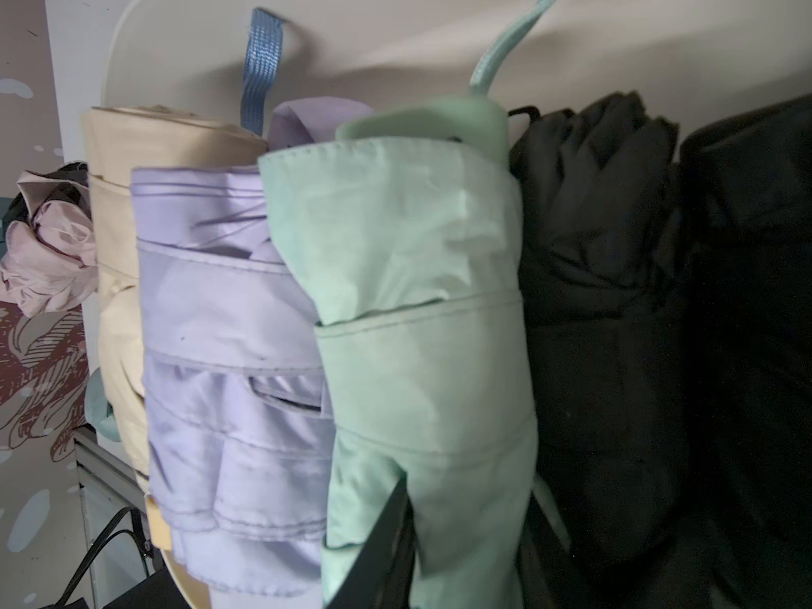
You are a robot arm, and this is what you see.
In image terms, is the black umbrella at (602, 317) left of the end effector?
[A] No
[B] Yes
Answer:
A
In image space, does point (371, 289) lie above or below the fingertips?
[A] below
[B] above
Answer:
B
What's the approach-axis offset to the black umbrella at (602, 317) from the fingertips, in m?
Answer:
0.009 metres
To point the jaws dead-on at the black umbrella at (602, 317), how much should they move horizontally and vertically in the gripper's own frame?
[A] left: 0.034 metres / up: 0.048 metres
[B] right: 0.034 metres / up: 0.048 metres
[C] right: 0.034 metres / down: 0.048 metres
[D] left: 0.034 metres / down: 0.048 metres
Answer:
B
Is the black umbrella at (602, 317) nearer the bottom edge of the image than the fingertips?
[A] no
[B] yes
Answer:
A
